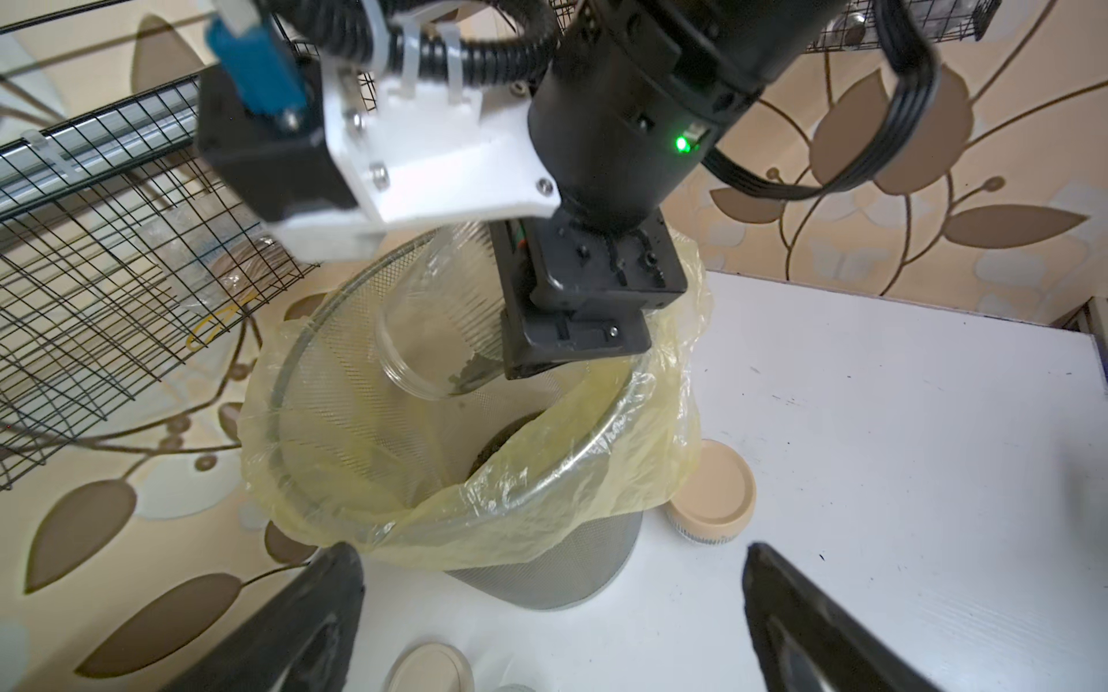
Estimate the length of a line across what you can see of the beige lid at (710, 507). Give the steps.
True size: about 8.4 cm
Edge pixels: (692, 539), (740, 456)
Apparent size = sqrt((740 - 692)^2 + (539 - 456)^2) = 96 px
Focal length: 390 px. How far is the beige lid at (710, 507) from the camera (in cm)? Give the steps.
Distance = focal length * true size / apparent size = 390 * 8.4 / 96 = 34.1 cm
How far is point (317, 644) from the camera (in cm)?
7.9
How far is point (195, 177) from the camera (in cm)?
32.3
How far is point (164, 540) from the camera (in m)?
0.365
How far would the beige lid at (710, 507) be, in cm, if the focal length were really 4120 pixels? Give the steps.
Distance = focal length * true size / apparent size = 4120 * 8.4 / 96 = 360.5 cm
